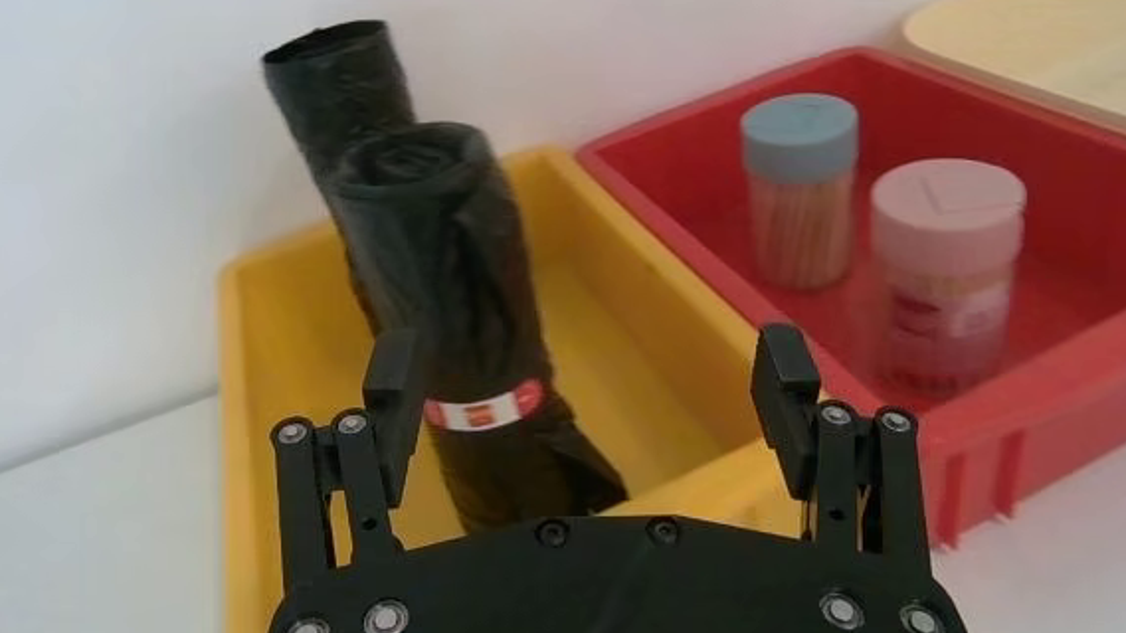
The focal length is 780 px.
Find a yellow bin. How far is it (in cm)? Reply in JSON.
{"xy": [652, 353], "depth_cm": 34.9}
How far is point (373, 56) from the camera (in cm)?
27.9
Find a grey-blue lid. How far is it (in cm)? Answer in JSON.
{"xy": [796, 135], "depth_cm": 33.9}
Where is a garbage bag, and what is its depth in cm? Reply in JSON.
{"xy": [422, 198], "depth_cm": 17.9}
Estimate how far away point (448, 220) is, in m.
0.182
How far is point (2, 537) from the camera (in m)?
0.352
